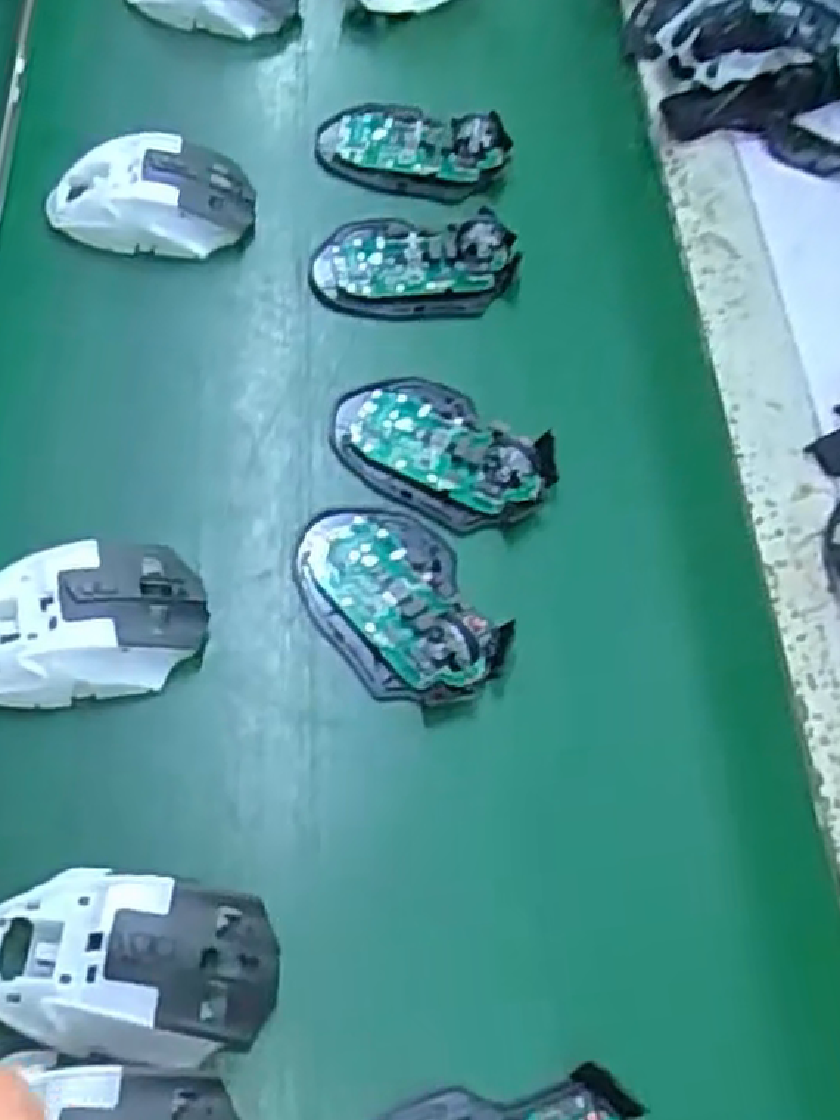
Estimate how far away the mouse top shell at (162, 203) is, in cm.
64.0
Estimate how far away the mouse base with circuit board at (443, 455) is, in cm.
56.6
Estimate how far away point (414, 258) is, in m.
0.62
